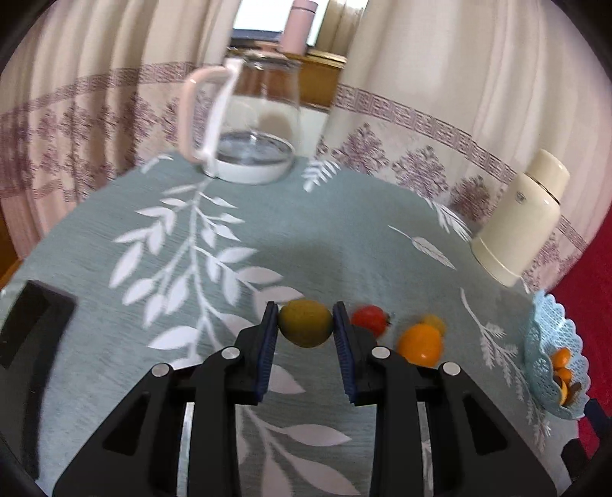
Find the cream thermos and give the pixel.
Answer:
[520, 226]

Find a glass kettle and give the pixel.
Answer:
(248, 126)

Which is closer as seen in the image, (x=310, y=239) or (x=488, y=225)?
(x=310, y=239)

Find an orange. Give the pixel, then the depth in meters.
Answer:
(420, 343), 0.149 meters

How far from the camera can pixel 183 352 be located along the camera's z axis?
13.0 centimetres

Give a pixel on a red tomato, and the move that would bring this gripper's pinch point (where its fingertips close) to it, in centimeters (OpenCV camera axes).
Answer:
[369,320], offset (4.9, 1.7, 3.4)

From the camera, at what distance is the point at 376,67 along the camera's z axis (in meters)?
0.337

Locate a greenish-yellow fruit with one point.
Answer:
(304, 323)

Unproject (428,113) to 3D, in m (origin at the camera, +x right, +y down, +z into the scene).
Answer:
(0.269, -0.295, 0.392)

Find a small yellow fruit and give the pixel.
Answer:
(434, 323)

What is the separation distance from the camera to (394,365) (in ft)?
0.228

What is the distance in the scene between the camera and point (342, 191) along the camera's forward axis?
1.176 ft

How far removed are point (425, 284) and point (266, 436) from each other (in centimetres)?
22.0

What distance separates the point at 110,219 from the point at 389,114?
518 mm

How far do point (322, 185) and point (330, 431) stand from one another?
1.076ft

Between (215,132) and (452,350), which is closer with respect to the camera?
(452,350)

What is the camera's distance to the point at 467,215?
0.520 m

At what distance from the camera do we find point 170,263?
0.584ft

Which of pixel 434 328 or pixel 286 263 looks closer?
pixel 434 328

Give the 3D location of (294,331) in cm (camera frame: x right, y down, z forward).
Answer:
(-0.4, 3.9, 11.0)

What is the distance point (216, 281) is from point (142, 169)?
9.21 inches

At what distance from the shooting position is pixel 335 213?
30.3 centimetres

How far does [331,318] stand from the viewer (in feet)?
0.383
